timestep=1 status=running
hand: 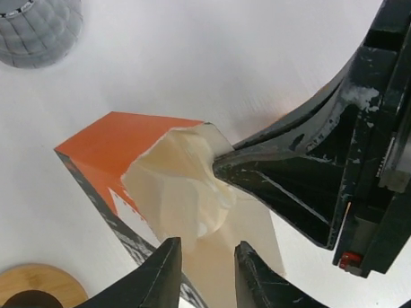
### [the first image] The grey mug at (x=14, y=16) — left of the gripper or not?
yes

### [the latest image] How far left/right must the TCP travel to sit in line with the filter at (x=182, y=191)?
1.3 cm left

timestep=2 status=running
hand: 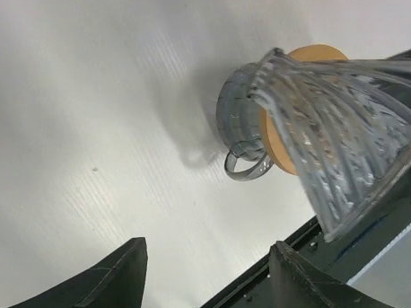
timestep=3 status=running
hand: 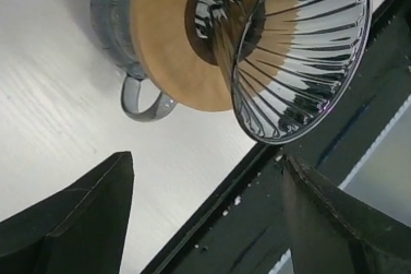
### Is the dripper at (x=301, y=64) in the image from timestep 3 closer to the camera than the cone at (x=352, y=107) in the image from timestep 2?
no

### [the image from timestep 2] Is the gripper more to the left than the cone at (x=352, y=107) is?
yes

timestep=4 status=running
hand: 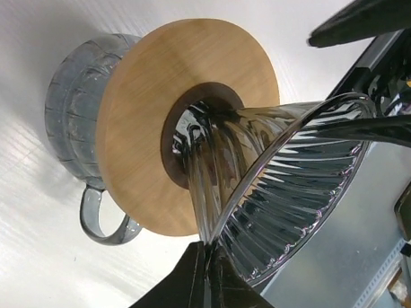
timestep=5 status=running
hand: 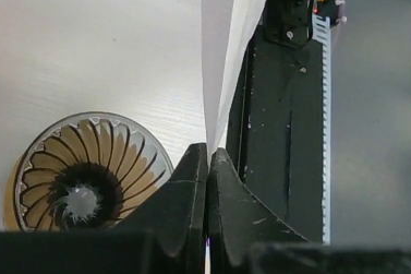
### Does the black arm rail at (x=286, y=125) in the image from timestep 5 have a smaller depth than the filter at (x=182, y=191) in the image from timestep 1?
no

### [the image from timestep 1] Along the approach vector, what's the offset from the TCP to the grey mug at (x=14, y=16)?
21.2 cm

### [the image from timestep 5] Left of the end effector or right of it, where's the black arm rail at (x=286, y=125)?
right

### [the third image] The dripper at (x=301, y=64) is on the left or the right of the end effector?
right

